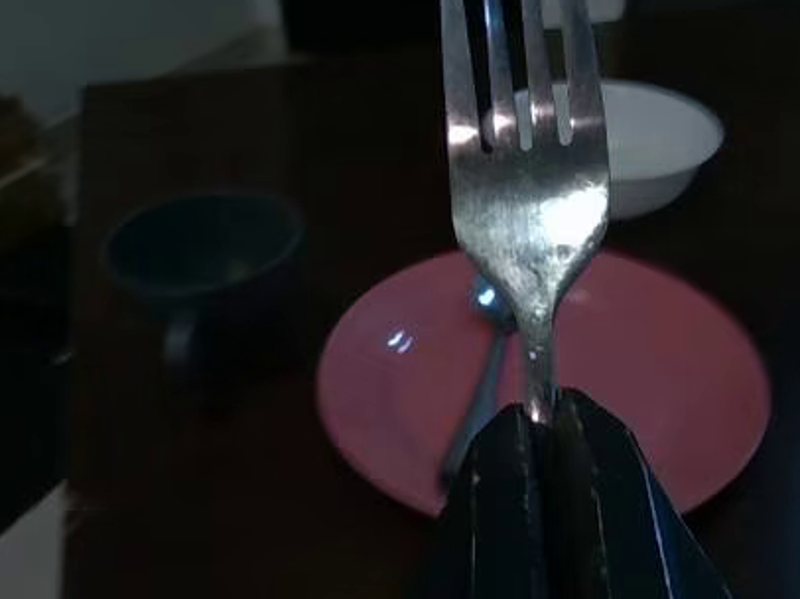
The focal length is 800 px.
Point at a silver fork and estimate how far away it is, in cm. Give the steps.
Position in the image: (529, 203)
Endpoints: (448, 154), (605, 143)
Span in pixels = sqrt((605 - 448)**2 + (154 - 143)**2) = 157 px
Physical span ~ 2.4 cm
Distance = focal length * physical span / span in pixels = 800 * 2.4 / 157 = 12.2 cm
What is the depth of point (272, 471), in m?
0.343
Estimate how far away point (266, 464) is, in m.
0.347
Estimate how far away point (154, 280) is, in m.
0.391
